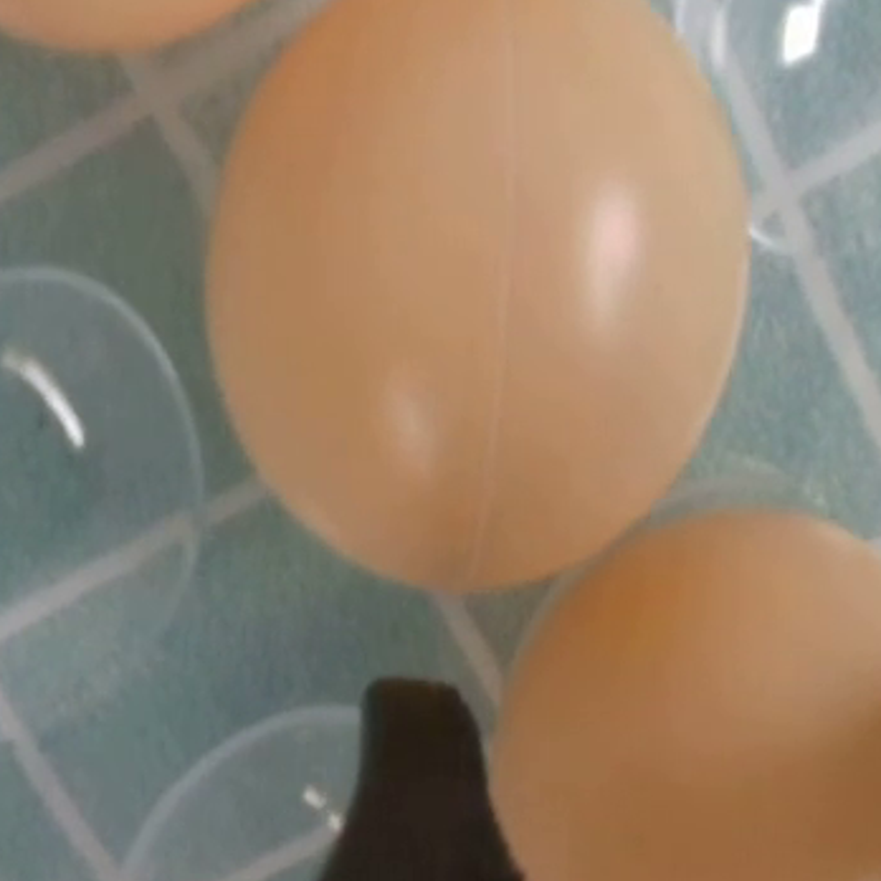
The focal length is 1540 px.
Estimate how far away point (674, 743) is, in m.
0.129
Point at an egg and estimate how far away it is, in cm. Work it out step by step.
Location: (479, 262)
Opposite edges: (216, 212), (740, 316)
Size in pixels = sqrt((740 - 216)^2 + (316 - 212)^2) = 534 px
True size ≈ 4.1 cm
Depth = focal length * true size / size in pixels = 1540 * 4.1 / 534 = 11.8 cm
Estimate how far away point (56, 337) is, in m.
0.153
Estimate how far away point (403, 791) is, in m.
0.093
